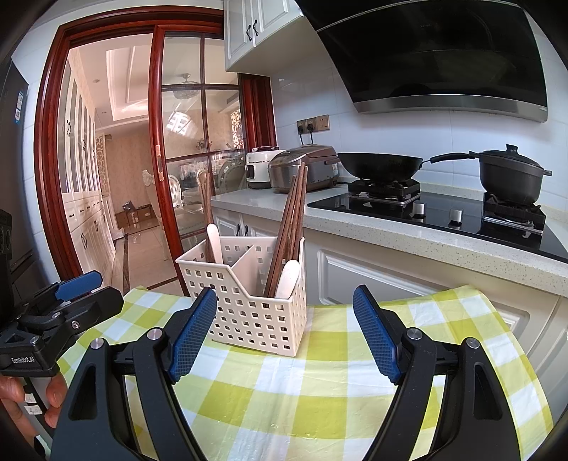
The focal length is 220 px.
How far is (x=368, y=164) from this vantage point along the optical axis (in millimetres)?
619

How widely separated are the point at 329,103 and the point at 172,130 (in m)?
0.96

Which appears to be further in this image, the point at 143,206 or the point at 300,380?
the point at 143,206

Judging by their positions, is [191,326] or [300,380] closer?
[191,326]

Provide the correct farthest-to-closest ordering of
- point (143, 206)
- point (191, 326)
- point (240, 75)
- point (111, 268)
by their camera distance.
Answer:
point (143, 206), point (111, 268), point (240, 75), point (191, 326)

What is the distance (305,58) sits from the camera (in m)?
1.03

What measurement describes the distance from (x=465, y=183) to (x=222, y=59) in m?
1.70

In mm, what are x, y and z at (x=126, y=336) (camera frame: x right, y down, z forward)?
(-298, 191, 298)

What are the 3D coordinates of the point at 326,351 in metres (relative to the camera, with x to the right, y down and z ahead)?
(0.057, 0.162, 0.271)

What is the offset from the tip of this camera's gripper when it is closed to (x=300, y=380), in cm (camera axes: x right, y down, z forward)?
(1.7, 14.5, 10.0)

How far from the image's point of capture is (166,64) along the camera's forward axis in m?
0.94

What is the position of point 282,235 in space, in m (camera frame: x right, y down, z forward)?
(-0.004, 0.002, 0.281)

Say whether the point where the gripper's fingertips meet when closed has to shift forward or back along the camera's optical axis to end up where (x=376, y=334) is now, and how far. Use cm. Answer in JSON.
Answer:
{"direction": "back", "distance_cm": 4.8}

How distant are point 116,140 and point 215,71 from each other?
4.63 meters

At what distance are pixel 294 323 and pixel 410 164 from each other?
57.6 cm

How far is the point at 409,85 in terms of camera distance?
23.77 inches

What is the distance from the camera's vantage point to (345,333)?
298 millimetres

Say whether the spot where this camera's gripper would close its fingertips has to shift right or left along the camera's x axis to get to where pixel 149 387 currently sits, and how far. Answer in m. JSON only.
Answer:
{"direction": "left", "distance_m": 0.043}

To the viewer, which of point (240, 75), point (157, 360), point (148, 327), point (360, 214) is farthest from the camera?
point (240, 75)

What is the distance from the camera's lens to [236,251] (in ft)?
1.03

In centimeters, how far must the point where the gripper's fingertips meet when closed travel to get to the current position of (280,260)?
14.9

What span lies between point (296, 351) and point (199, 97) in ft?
5.03

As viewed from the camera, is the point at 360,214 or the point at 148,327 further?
the point at 360,214

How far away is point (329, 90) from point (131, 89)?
3.70m

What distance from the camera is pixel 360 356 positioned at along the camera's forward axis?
25.1 centimetres

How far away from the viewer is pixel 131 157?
424.0 centimetres

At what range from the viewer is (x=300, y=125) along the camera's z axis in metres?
1.27
